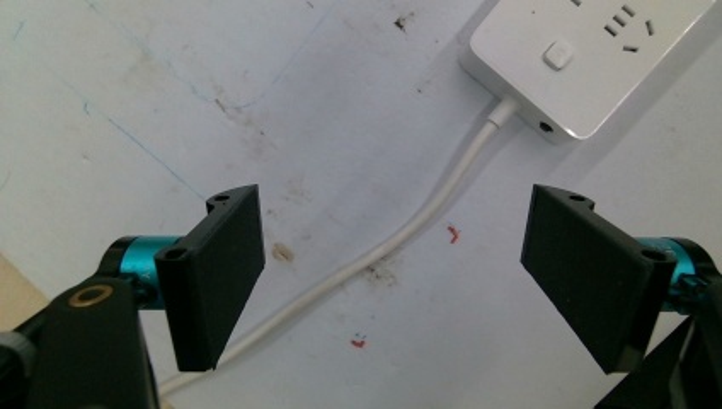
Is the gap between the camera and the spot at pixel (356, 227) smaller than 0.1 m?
no

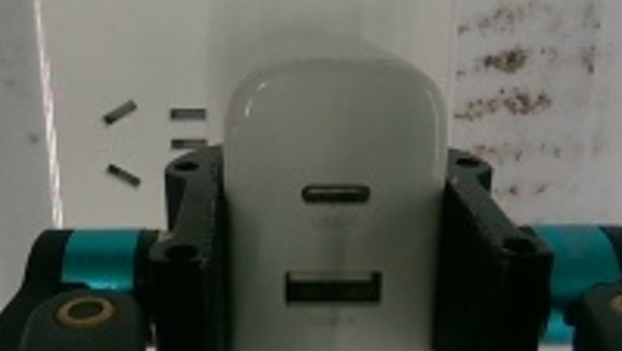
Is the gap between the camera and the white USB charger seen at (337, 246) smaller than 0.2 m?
yes

